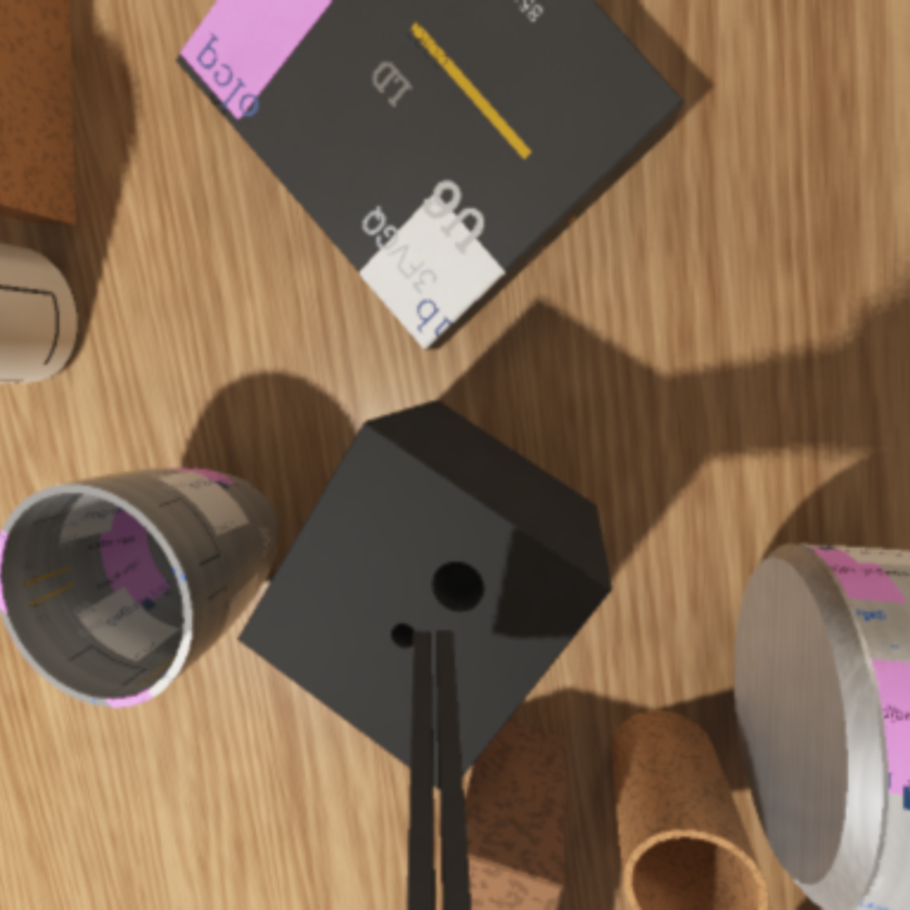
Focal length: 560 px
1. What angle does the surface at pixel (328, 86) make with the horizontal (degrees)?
0
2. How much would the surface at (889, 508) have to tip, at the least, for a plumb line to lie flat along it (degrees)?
90
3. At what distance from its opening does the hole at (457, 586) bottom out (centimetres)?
1.5
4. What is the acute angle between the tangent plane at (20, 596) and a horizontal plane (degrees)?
90
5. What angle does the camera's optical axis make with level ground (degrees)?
75
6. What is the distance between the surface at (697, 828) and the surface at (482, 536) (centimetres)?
10.2
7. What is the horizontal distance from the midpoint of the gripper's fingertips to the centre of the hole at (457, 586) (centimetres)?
0.8
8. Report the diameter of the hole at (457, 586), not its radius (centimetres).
1.2
